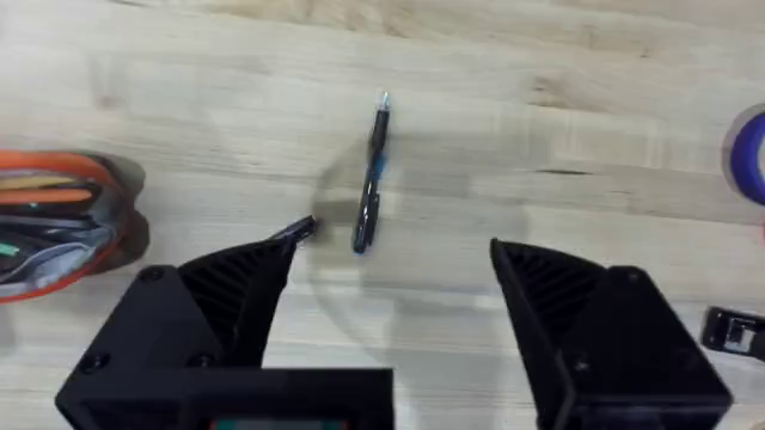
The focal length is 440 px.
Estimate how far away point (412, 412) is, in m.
0.417
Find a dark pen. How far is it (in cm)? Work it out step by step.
Position in the image: (371, 197)
Edges: (361, 254), (387, 95)
Size in the image = sqrt((387 - 361)^2 + (254 - 95)^2) = 161 px
True size: about 14.3 cm
Depth = focal length * true size / size in the image = 440 * 14.3 / 161 = 39.1 cm
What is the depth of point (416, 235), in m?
0.400
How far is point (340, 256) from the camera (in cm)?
39.6
